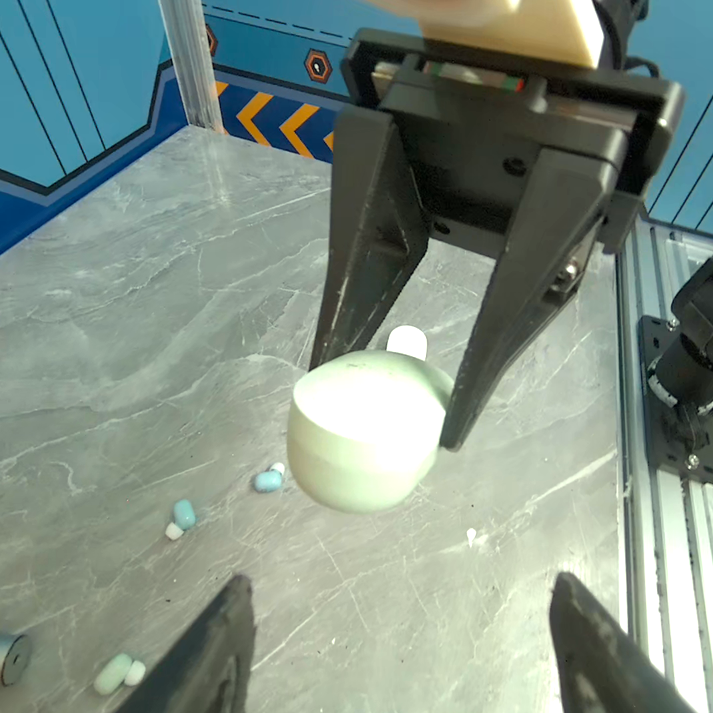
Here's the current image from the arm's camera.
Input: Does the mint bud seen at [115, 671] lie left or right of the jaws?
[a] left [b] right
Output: [a] left
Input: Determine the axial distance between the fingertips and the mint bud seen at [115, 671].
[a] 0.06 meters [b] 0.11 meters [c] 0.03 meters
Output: [b] 0.11 meters
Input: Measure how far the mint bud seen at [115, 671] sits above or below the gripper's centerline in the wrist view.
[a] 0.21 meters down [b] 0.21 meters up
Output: [a] 0.21 meters down
